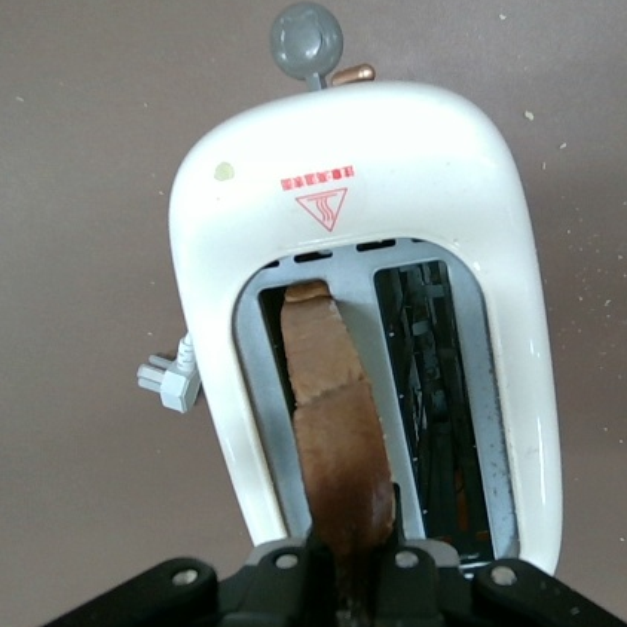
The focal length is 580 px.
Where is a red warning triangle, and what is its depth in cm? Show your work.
Pixel: (324, 205)
Edges: (312, 216), (337, 189)
Apparent size = √((337 − 312)² + (216 − 189)²) = 37 px
Physical size ≈ 1.2 cm
Distance = focal length × physical size / apparent size = 580 × 1.2 / 37 = 18.8 cm
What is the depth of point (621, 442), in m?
0.384
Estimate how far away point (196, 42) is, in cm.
33.0
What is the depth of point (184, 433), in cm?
40.0
